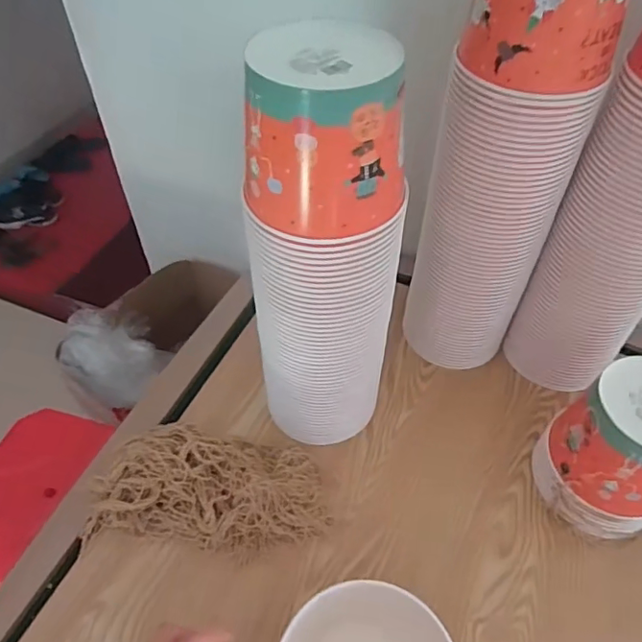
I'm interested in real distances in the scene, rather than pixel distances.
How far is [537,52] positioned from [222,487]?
602mm

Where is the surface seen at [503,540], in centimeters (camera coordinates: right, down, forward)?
(23.5, 28.3, 68.8)

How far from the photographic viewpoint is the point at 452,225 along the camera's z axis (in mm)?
678

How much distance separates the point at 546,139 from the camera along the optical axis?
1.844 ft

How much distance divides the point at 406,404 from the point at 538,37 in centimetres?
50.6

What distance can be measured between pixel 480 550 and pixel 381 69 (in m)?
0.574

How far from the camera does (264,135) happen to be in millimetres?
433

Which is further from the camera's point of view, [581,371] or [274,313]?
[581,371]

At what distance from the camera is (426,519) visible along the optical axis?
0.709 meters

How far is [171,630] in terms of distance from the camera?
45.9 centimetres

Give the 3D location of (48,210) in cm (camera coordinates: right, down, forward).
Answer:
(-115.5, -46.8, 227.9)

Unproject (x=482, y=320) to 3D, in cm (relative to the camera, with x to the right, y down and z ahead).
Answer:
(23.2, -0.1, 76.5)

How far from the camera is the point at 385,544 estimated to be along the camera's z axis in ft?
2.268

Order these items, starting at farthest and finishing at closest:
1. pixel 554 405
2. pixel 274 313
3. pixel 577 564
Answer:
pixel 554 405, pixel 577 564, pixel 274 313

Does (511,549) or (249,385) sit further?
(249,385)

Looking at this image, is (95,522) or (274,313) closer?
(274,313)

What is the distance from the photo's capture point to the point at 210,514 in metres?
0.661

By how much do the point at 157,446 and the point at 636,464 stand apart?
1.871 feet

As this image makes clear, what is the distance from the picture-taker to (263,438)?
786 mm

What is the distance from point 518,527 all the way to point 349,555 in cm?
22.5

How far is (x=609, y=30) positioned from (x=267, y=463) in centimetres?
61.8

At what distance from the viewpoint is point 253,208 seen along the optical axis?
0.497m

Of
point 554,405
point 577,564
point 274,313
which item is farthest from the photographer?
point 554,405
